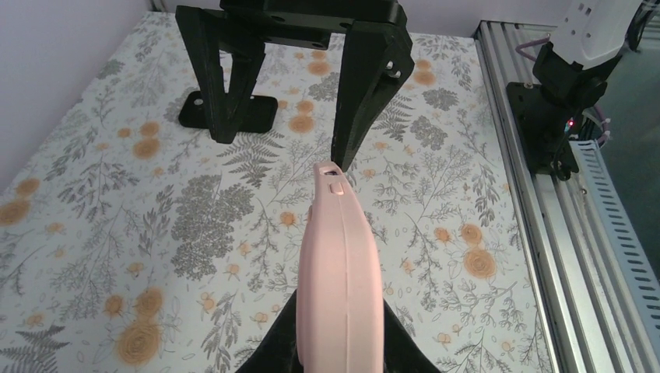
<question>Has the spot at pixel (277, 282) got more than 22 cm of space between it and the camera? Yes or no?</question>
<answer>yes</answer>
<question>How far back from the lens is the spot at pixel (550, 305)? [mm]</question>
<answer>around 391 mm</answer>
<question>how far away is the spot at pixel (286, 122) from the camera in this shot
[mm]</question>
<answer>around 545 mm</answer>
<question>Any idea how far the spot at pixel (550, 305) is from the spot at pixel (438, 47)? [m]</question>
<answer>around 0.508 m</answer>
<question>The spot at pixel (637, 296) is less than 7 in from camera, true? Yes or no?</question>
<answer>no</answer>
